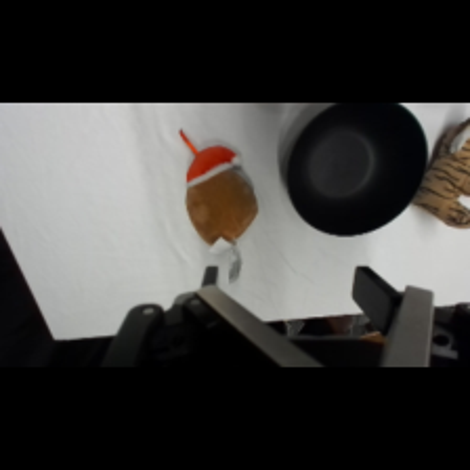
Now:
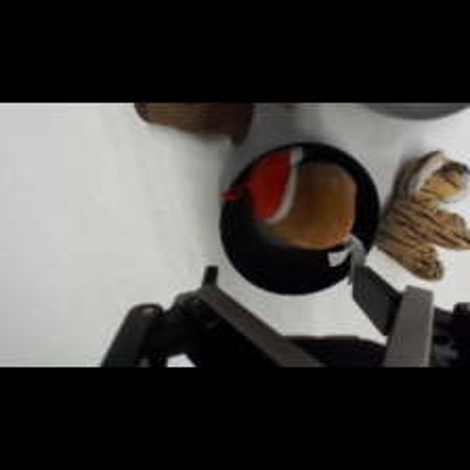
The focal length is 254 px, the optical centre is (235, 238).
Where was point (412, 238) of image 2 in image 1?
[450, 191]
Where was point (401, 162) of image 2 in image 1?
[443, 127]
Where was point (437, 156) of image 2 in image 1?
out of view
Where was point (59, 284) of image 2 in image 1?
[125, 223]
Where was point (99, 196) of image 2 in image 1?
[173, 142]
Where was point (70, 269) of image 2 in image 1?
[137, 210]
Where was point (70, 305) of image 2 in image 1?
[132, 244]
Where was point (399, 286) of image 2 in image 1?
[427, 242]
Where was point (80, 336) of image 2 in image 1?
[137, 275]
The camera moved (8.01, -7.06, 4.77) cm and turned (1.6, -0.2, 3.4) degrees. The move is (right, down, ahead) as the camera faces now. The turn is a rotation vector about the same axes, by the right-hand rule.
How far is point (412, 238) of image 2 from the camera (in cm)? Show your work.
Match in image 1: (450, 191)
Lens distortion: small
With the camera's turn undone = (450, 191) rotated by (-1.6, 0.2, -3.4) degrees = (447, 186)
Disparity in y = 186 - 238 = -52 px
Pixels from centre = 186 - 238 = -52 px
Depth = (focal length · move down - pixels from centre · move ahead) / disparity = (254 · (-7.06) - (-52) · 4.77) / (-52) = (-1793.24 - (-248.04)) / (-52) = -1545.2 / (-52) = 29.7 cm
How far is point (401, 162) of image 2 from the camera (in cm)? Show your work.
Match in image 1: (443, 127)
Lens distortion: small
With the camera's turn undone = (443, 127) rotated by (-1.6, 0.2, -3.4) degrees = (435, 123)
Disparity in y = 123 - 162 = -39 px
Pixels from centre = 123 - 238 = -115 px
Depth = (focal length · move down - pixels from centre · move ahead) / disparity = (254 · (-7.06) - (-115) · 4.77) / (-39) = (-1793.24 - (-548.55)) / (-39) = -1244.69 / (-39) = 31.9 cm
